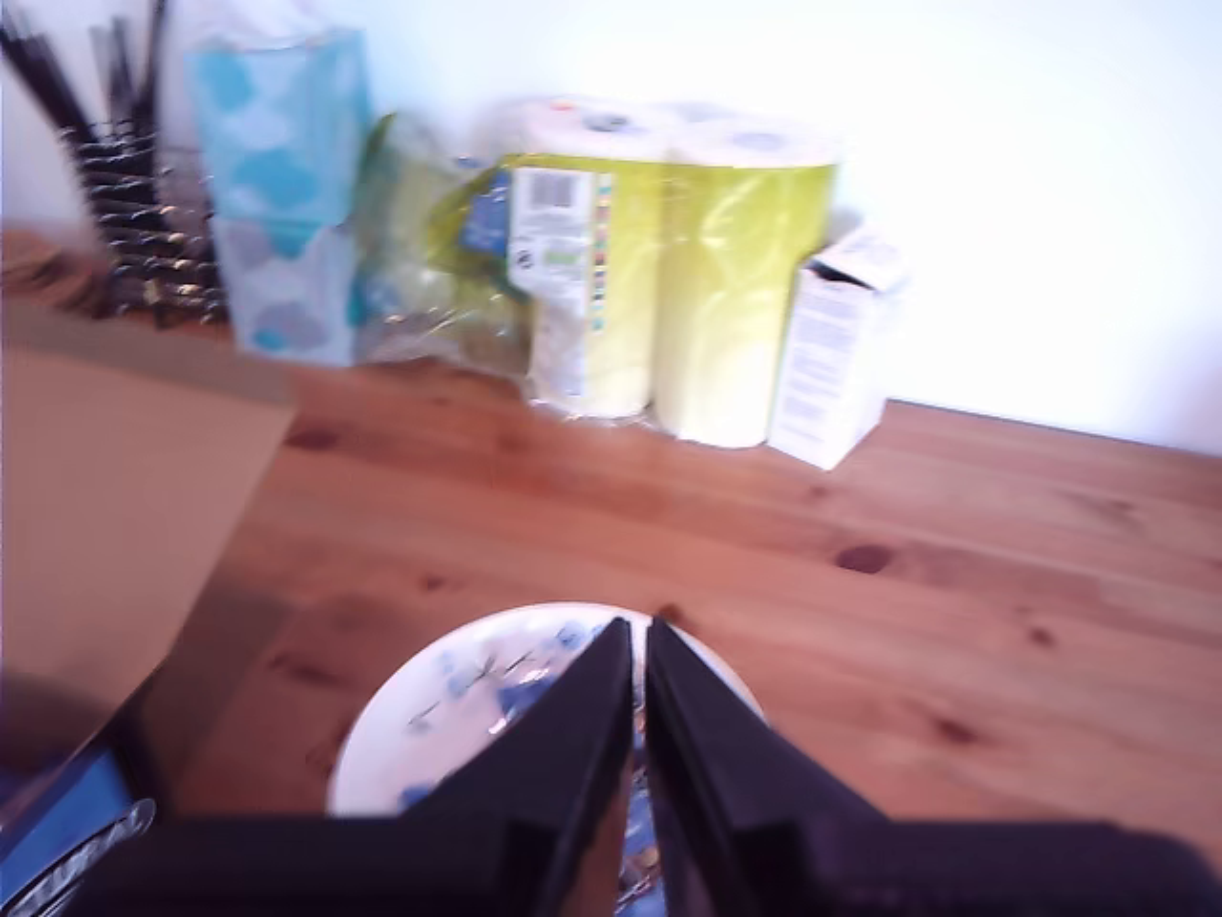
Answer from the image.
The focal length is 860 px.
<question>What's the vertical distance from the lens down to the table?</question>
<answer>364 millimetres</answer>
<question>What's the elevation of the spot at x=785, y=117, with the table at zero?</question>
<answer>219 millimetres</answer>
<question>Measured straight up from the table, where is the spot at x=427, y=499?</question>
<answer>0 millimetres</answer>
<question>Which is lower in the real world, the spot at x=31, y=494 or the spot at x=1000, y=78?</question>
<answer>The spot at x=31, y=494</answer>
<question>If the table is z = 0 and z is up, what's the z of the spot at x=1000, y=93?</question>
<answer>248 millimetres</answer>
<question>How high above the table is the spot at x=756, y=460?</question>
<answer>0 millimetres</answer>
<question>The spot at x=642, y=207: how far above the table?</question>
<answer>174 millimetres</answer>
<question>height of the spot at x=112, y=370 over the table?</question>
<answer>162 millimetres</answer>
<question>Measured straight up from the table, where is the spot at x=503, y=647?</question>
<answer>26 millimetres</answer>
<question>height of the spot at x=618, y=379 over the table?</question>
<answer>41 millimetres</answer>
